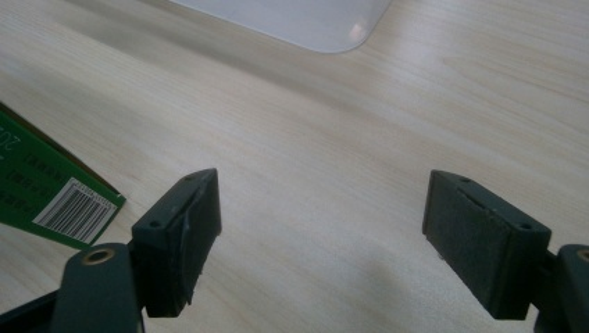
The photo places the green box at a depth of 10.4 cm.
